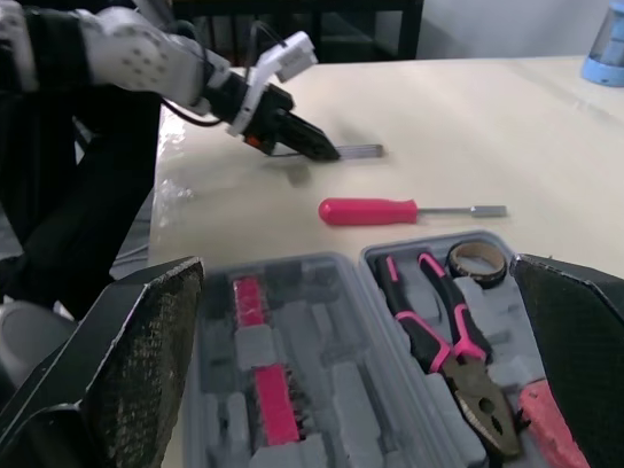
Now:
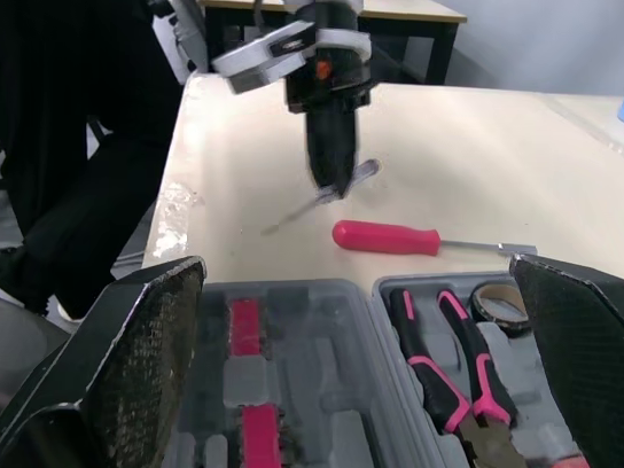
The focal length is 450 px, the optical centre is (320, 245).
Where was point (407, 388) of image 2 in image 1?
[396, 339]
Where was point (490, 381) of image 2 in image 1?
[467, 327]
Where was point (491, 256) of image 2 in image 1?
[465, 218]
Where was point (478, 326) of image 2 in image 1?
[455, 281]
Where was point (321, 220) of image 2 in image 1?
[308, 199]
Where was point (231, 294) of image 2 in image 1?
[232, 274]
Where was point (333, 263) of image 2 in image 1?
[321, 237]
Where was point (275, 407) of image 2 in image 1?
[283, 366]
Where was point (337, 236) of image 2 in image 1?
[323, 214]
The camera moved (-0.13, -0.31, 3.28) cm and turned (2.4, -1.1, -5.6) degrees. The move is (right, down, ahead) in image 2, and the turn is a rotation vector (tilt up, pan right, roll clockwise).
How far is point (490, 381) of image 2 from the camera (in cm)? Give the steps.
Match in image 1: (467, 327)
Lens distortion: small
Without the rotation = (467, 327) rotated by (-2.4, 1.1, 5.6) degrees = (468, 362)
Disparity in x = 468 − 490 = -22 px
Pixels from centre = 468 − 320 = 148 px
Depth = (focal length × move right − pixels from centre × move ahead) ÷ disparity = (450 × (-0.13) − 148 × 3.28) ÷ (-22) = (-58.5 − 485.44) ÷ (-22) = -543.94 ÷ (-22) = 24.7 cm
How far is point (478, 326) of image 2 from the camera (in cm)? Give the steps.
Match in image 1: (455, 281)
Lens distortion: small
Without the rotation = (455, 281) rotated by (-2.4, 1.1, 5.6) degrees = (460, 314)
Disparity in x = 460 − 478 = -18 px
Pixels from centre = 460 − 320 = 140 px
Depth = (focal length × move right − pixels from centre × move ahead) ÷ disparity = (450 × (-0.13) − 140 × 3.28) ÷ (-18) = (-58.5 − 459.2) ÷ (-18) = -517.7 ÷ (-18) = 28.8 cm
